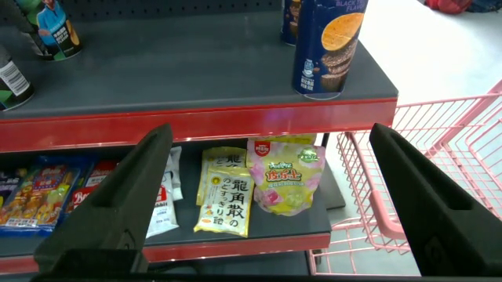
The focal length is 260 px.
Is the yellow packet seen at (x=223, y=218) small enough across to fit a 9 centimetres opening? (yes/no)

No

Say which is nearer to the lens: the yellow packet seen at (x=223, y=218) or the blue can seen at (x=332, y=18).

The blue can

